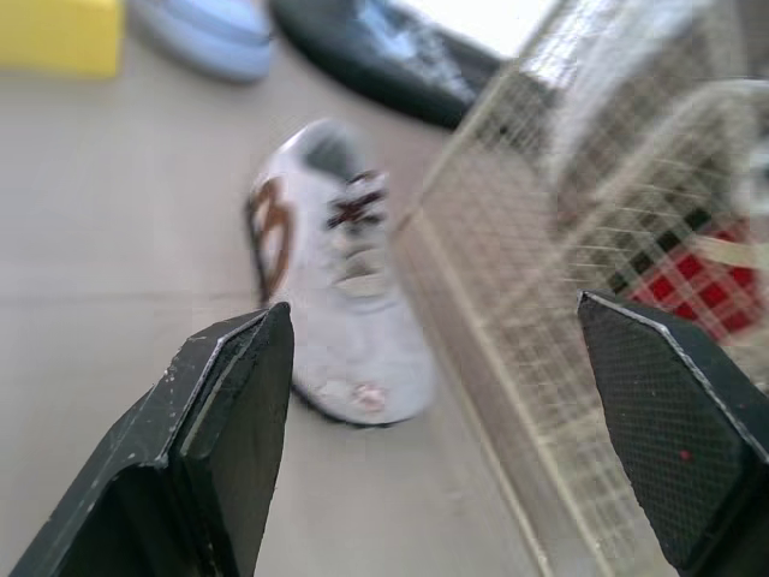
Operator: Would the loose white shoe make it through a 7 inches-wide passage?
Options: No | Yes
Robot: Yes
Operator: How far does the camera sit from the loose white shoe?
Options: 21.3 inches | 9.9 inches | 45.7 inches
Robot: 9.9 inches
